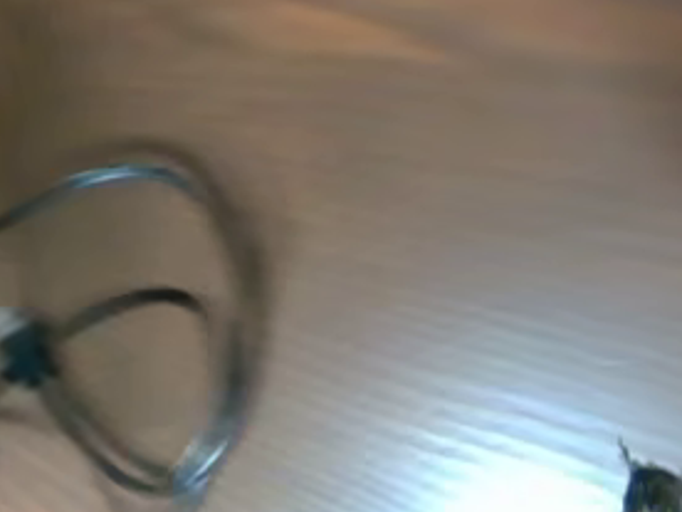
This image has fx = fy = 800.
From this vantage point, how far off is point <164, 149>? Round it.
Approximately 10 inches.
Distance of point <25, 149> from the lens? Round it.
Depth: 11 inches.
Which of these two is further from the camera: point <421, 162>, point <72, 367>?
Point <72, 367> is the more distant one.
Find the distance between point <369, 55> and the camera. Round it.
The depth is 9 inches.
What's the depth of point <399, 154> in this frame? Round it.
That's 8 inches.
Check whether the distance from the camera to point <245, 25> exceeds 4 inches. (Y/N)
Y
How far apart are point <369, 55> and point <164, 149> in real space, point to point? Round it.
My estimate is 3 inches.
